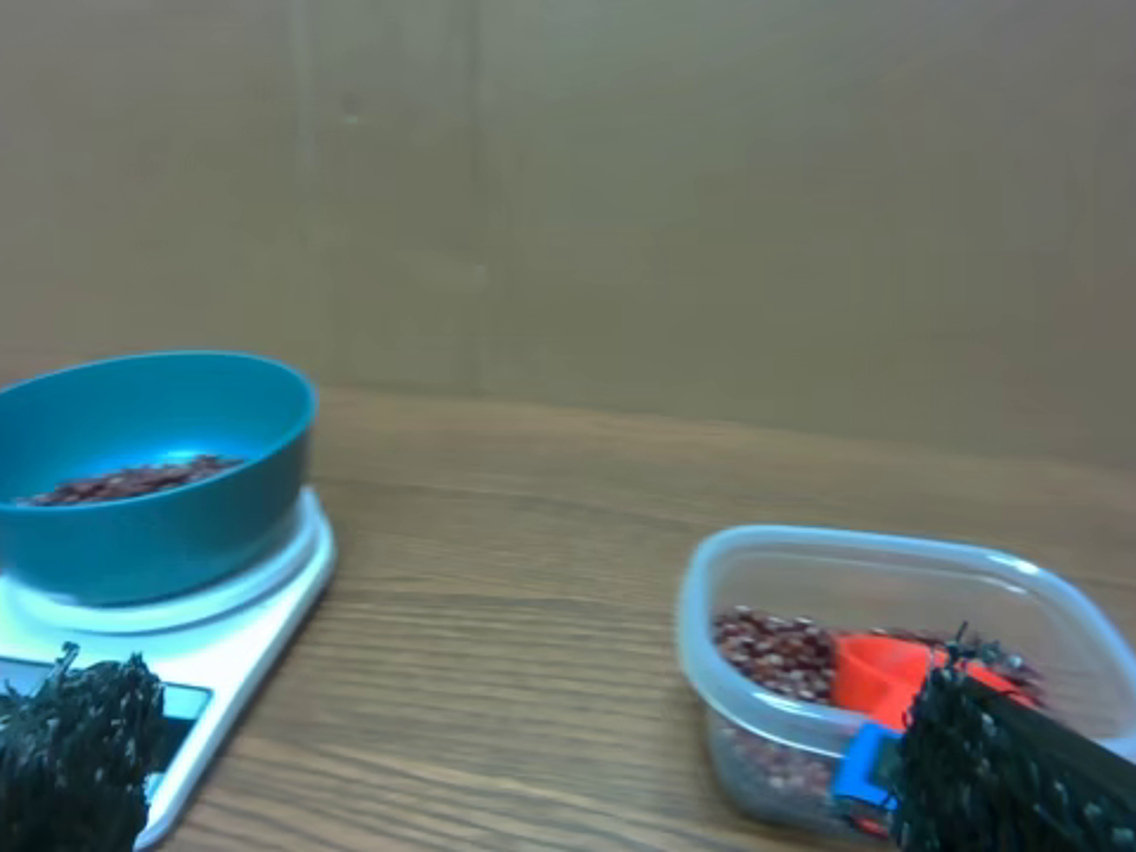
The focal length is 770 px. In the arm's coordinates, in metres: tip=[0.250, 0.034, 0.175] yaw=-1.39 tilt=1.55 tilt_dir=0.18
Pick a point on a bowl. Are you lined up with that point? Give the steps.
Bowl: pixel (121, 474)
Going straight down, the gripper lands: below the image
Offset right in the image ≈ -0.227 m
Offset up in the image ≈ 0.292 m
Image right, in the arm's axes = (cos(yaw), sin(yaw)) = (cos(-1.39), sin(-1.39)) = (0.180, -0.984)
Image up, in the arm's axes = (-sin(yaw), cos(yaw)) = (0.984, 0.180)
Move = offset right × image right + offset up × image up = -0.227 × (0.180, -0.984) + 0.292 × (0.984, 0.180) = (0.246, 0.276) m
Goal = tip + move = (0.250, 0.034) + (0.246, 0.276) = (0.496, 0.310) m
Distance to move = √(0.246² + 0.276²) = 0.370 m
Lined up (within 0.02 m)? 0.370 ≥ 0.02, so no
